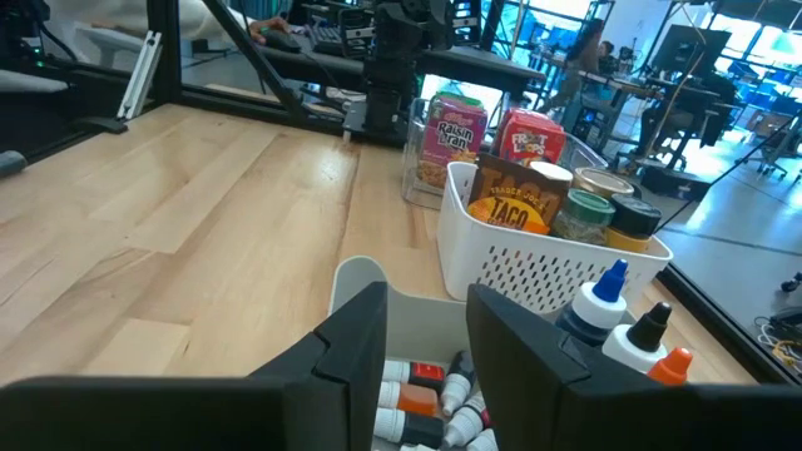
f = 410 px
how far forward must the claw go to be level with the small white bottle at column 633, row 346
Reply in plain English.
Close to 7.6 cm.

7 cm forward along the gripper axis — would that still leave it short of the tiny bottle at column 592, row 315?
Yes.

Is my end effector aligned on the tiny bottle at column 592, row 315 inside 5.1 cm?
No.

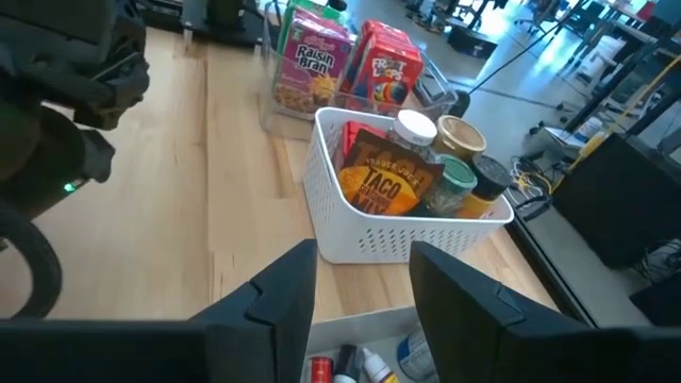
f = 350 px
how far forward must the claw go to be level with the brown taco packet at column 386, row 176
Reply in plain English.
Close to 19.7 cm.

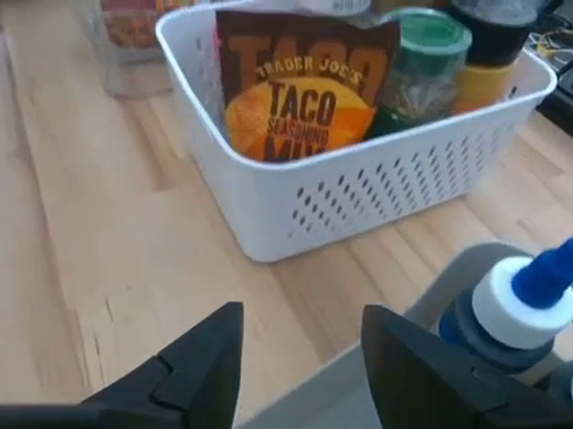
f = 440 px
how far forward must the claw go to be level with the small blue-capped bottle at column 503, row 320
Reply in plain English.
Close to 2.6 cm.

